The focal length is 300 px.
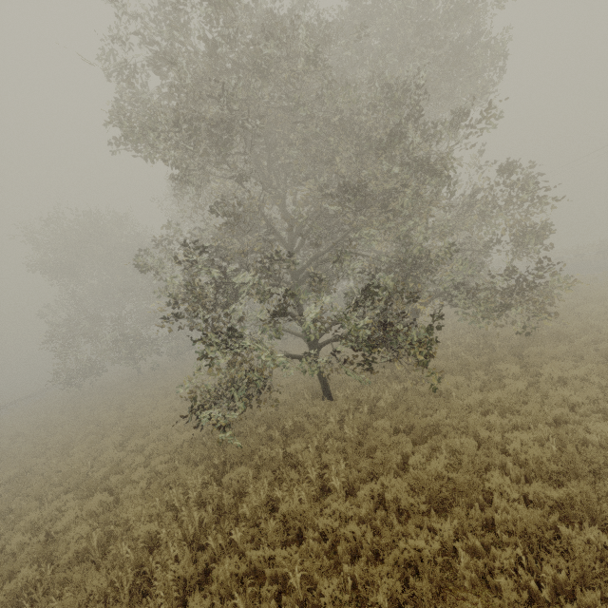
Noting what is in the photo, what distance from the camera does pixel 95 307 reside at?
30.8m

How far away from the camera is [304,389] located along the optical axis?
48.3 ft

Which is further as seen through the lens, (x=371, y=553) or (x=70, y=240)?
(x=70, y=240)

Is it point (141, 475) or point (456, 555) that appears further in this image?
point (141, 475)

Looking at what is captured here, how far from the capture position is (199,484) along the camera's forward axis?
802 centimetres

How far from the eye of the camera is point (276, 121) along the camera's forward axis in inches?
389

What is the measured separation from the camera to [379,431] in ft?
28.2

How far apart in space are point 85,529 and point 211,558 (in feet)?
13.2

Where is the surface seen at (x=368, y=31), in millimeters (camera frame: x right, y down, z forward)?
(2353, -9988, 11156)

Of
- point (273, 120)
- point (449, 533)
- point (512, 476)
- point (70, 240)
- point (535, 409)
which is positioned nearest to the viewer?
point (449, 533)

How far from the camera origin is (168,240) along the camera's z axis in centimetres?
1314

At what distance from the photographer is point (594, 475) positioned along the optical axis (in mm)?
5973

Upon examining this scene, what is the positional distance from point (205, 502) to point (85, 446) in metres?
9.91

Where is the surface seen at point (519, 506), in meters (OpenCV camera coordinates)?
(3.82, 3.60, 5.40)

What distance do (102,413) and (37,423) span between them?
7196 mm

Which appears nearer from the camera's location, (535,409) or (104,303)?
(535,409)

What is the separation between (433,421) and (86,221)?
31.8 meters

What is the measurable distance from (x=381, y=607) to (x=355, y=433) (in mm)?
4319

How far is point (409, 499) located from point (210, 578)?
3.92 metres

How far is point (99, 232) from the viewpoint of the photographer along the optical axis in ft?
92.4

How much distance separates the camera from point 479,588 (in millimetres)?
4543

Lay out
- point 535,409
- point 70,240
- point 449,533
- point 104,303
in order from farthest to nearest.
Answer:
point 104,303, point 70,240, point 535,409, point 449,533

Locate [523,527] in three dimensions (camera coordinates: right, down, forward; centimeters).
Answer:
(337, 343, 466)
